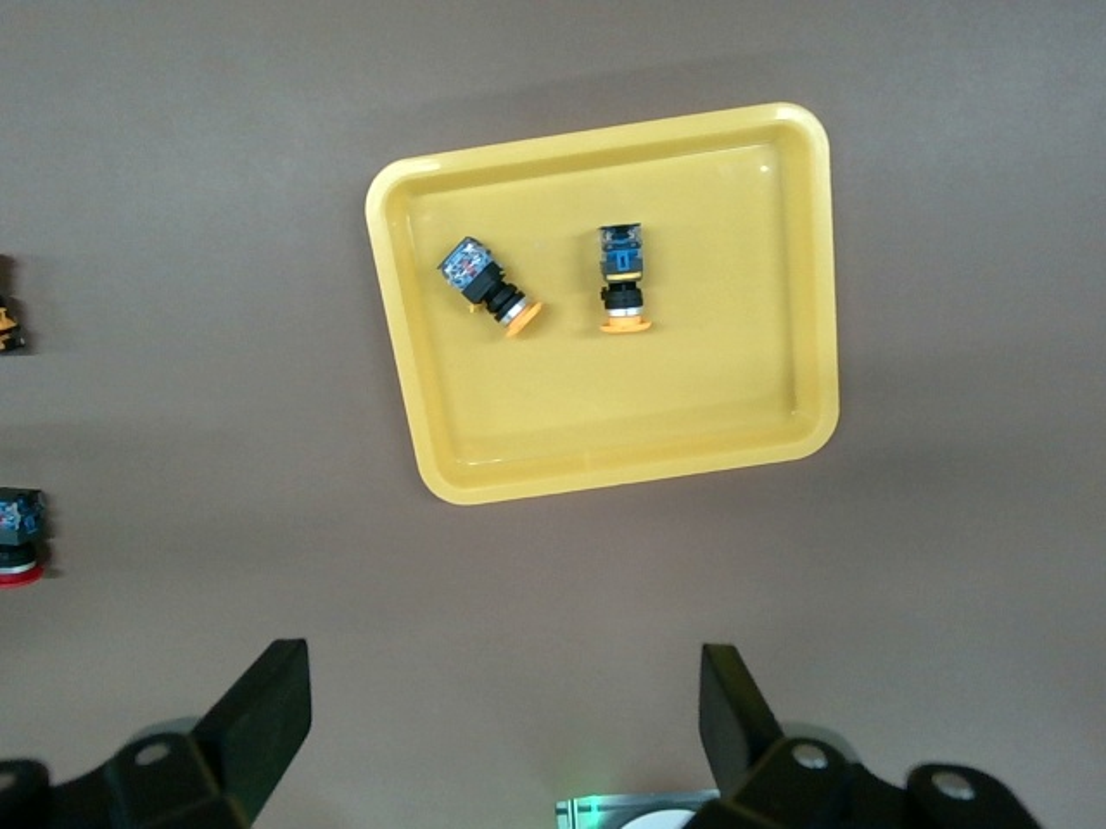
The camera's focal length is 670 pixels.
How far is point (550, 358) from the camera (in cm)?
53.2
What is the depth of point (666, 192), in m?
0.500
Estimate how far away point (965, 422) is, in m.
0.546
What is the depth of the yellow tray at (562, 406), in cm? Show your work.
Physical size ≈ 33.1 cm
Edges: (391, 337), (832, 274)
Size in pixels = √((832 − 391)² + (337 − 274)²) = 445 px
Depth = focal length × physical size ÷ size in pixels = 670 × 33.1 ÷ 445 = 49.8 cm
